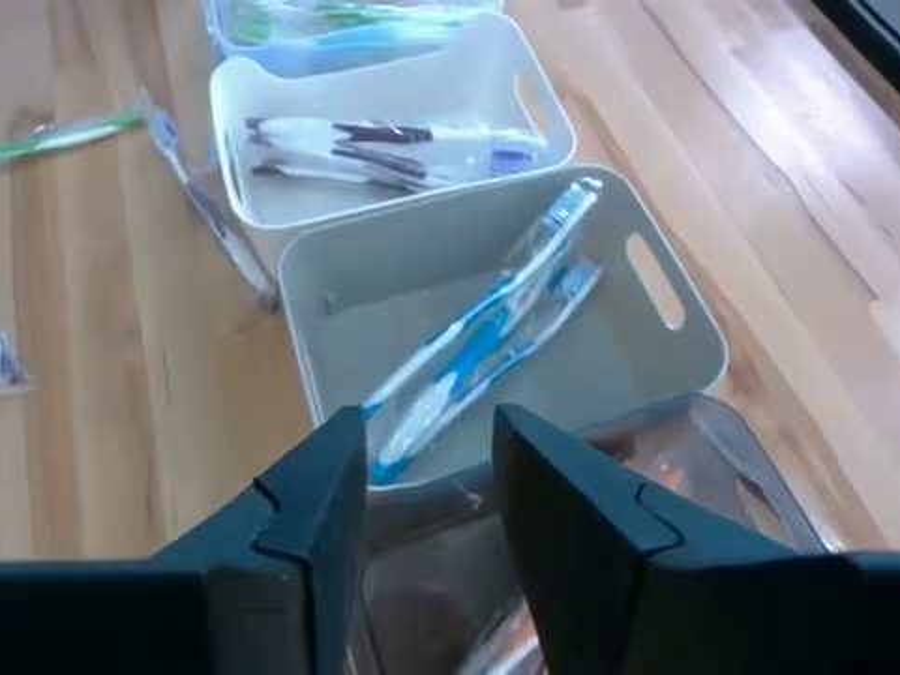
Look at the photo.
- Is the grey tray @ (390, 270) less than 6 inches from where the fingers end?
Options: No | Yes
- No
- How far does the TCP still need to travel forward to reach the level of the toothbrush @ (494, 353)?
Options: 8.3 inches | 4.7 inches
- 8.3 inches
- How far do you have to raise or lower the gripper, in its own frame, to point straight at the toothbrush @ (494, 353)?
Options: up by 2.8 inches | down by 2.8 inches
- down by 2.8 inches
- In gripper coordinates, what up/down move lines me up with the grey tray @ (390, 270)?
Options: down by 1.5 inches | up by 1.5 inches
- down by 1.5 inches
